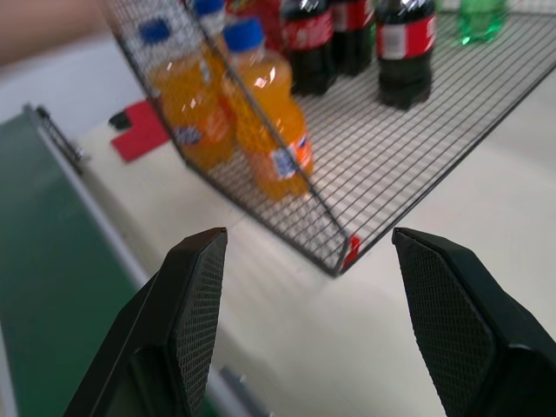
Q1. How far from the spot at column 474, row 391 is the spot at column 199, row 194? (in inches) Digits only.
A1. 13.6

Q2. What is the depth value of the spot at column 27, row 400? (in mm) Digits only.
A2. 173

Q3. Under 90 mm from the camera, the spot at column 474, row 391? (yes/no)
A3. Yes

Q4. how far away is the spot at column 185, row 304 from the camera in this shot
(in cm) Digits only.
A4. 6.5

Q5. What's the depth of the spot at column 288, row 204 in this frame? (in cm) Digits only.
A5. 33.5

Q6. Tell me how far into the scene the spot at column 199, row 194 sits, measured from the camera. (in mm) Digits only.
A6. 381

